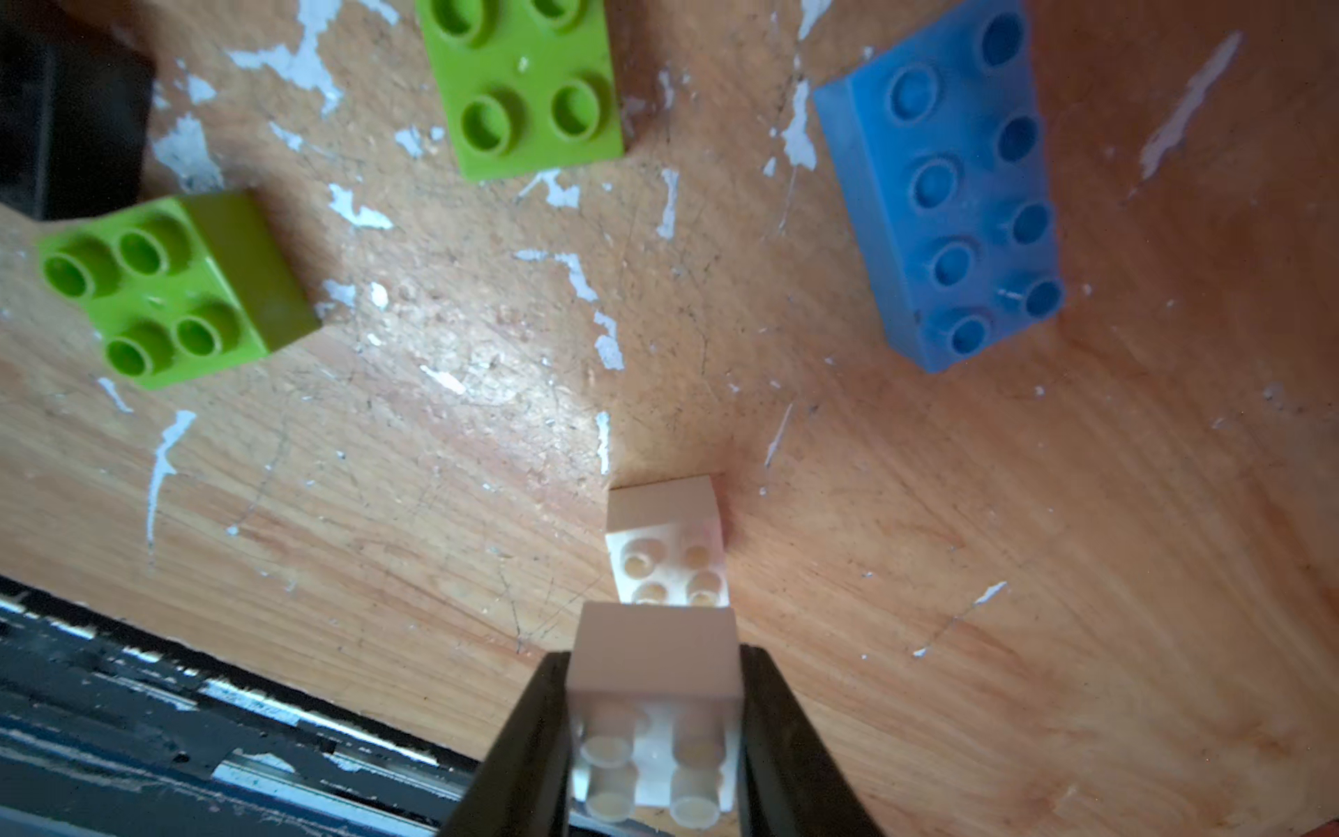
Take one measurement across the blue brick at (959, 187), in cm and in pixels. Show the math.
Real size ~ 6.3 cm
Edge pixels: (913, 36), (1005, 337)
Size in the image = sqrt((1005 - 913)**2 + (337 - 36)**2) = 315 px
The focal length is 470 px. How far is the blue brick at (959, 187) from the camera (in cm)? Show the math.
Distance = focal length * real size / size in the image = 470 * 6.3 / 315 = 9.4 cm
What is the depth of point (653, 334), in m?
0.12
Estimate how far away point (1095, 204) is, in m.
0.12
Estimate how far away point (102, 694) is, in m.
0.17
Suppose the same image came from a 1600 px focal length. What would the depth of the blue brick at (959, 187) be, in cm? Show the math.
Distance = focal length * real size / size in the image = 1600 * 6.3 / 315 = 32.0 cm
